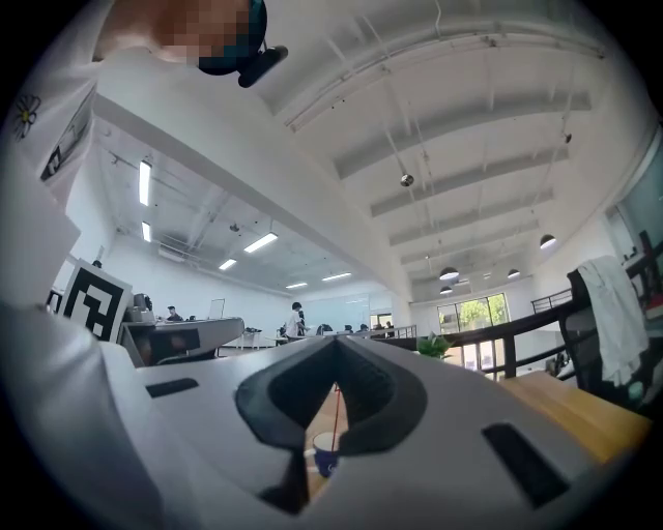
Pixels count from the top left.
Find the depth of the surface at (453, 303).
about 522.0 centimeters
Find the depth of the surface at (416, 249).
about 498.1 centimeters
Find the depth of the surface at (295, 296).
about 651.6 centimeters
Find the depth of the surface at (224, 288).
about 548.4 centimeters
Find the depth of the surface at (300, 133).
about 188.5 centimeters
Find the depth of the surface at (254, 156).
about 122.1 centimeters
